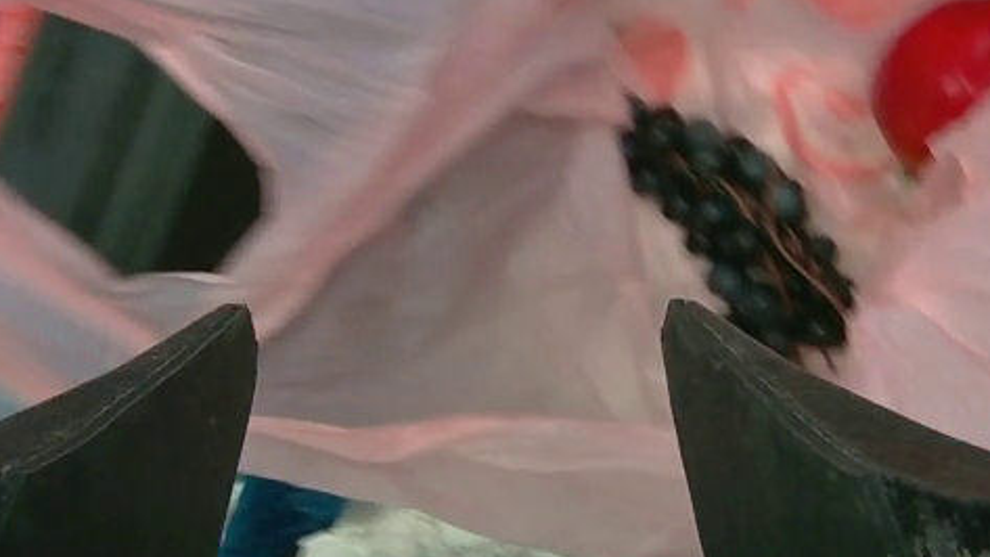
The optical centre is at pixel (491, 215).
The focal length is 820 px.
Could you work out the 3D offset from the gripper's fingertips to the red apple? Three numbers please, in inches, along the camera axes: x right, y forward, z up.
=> [7.2, 6.3, 3.2]
